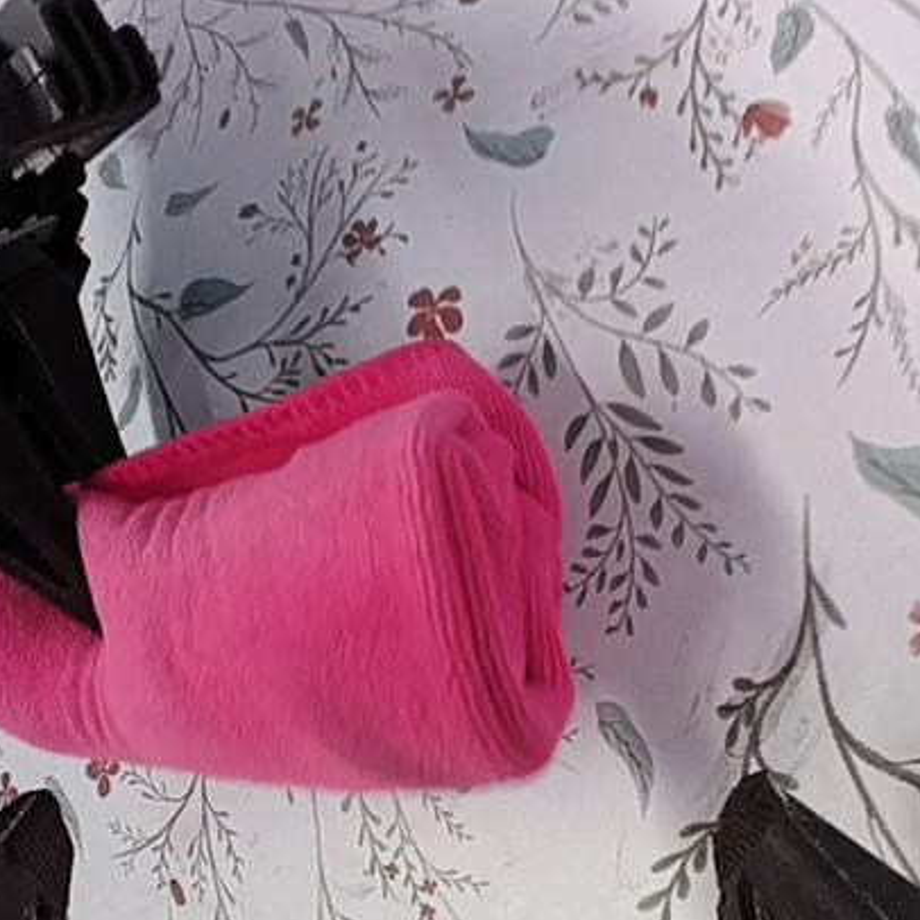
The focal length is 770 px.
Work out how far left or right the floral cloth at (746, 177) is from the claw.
80mm to the right.
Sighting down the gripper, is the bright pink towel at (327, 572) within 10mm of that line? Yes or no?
No.
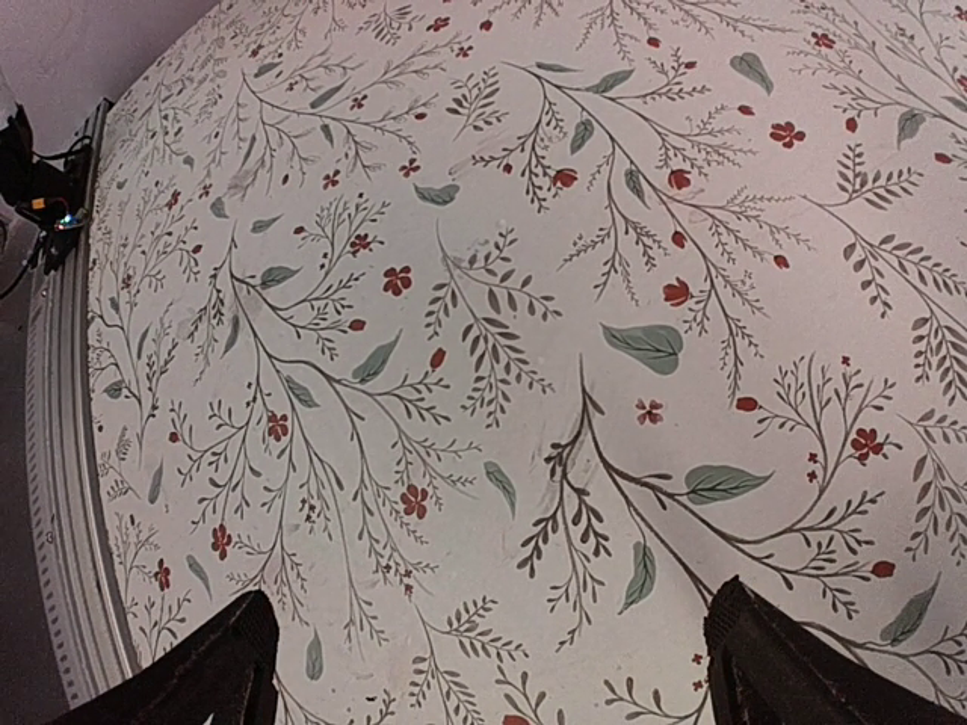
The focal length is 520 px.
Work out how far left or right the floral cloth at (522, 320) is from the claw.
14mm to the right.
